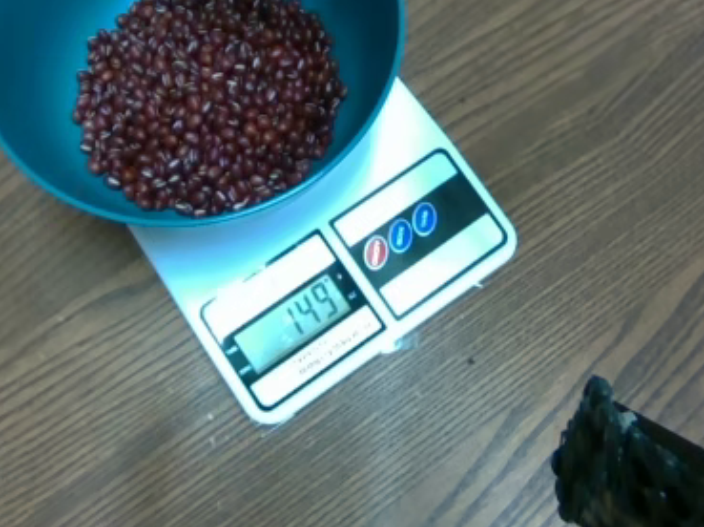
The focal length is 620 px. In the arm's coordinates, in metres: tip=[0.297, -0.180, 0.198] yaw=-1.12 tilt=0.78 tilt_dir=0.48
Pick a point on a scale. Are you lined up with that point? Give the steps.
Scale: pixel (443, 274)
Going straight down, the gripper lands at: (292, 416)
Offset right in the picture ≈ 0.071 m
Offset up in the picture ≈ 0.064 m
Picture right, in the arm's axes = (cos(yaw), sin(yaw)) = (cos(-1.12), sin(-1.12)) = (0.436, -0.900)
Picture up, in the arm's axes = (-sin(yaw), cos(yaw)) = (0.900, 0.436)
Move = offset right * picture right + offset up * picture up = 0.071 * (0.436, -0.900) + 0.064 * (0.900, 0.436) = (0.089, -0.036) m
New position = tip + move = (0.297, -0.180) + (0.089, -0.036) = (0.386, -0.216) m
Distance to move = sqrt(0.089^2 + (-0.036)^2) = 0.096 m
Lined up (within 0.02 m)? 0.096 >= 0.02, so no
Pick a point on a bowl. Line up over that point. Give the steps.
Bowl: pixel (21, 88)
Going straight down, the gripper lands at: (292, 416)
Offset right in the picture ≈ -0.114 m
Offset up in the picture ≈ 0.130 m
Picture right, in the arm's axes = (cos(yaw), sin(yaw)) = (cos(-1.12), sin(-1.12)) = (0.436, -0.900)
Picture up, in the arm's axes = (-sin(yaw), cos(yaw)) = (0.900, 0.436)
Move = offset right * picture right + offset up * picture up = -0.114 * (0.436, -0.900) + 0.130 * (0.900, 0.436) = (0.067, 0.159) m
New position = tip + move = (0.297, -0.180) + (0.067, 0.159) = (0.364, -0.021) m
Distance to move = sqrt(0.067^2 + 0.159^2) = 0.173 m
Lined up before the move (within 0.02 m)? 0.173 >= 0.02, so no
